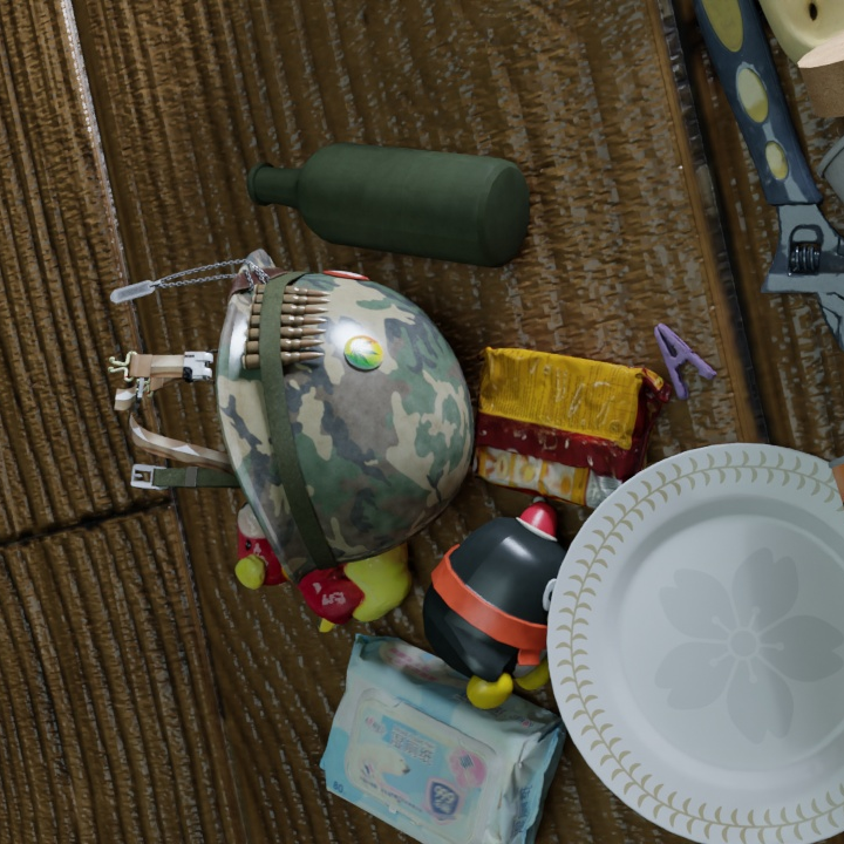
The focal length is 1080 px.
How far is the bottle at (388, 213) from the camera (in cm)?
74.1
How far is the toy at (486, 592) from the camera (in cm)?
71.0
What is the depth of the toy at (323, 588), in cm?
79.8
